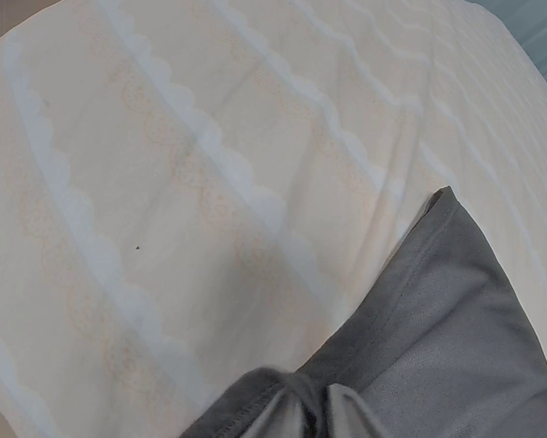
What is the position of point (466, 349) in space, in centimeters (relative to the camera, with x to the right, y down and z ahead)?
(13.0, 8.6, 12.4)

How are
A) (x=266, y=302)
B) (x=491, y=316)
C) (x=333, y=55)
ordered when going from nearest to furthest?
(x=266, y=302), (x=491, y=316), (x=333, y=55)

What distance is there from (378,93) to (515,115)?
12.82 inches

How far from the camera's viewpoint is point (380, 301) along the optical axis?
12.1 centimetres

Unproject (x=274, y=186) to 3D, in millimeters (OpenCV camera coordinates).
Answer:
(1, -17, 136)

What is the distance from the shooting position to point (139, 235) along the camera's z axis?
112 mm

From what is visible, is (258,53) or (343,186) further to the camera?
(258,53)

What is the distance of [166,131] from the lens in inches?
5.22

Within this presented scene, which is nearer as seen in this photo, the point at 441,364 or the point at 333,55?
the point at 441,364

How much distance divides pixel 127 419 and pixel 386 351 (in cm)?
13.0

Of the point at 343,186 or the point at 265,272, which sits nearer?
the point at 265,272

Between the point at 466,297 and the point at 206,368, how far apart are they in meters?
0.168

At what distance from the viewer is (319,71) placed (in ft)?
0.583

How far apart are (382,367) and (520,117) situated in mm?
472

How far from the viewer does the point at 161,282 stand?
0.108m

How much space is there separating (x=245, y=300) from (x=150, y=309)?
43 mm

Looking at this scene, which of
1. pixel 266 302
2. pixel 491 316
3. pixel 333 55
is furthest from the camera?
pixel 333 55

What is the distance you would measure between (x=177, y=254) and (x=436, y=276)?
0.148 m

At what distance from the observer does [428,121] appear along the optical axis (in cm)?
19.6

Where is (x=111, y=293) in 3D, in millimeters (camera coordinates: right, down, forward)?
(-74, 30, 101)

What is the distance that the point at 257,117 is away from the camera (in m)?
0.149

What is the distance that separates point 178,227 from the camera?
11.8cm

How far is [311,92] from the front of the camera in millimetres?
167
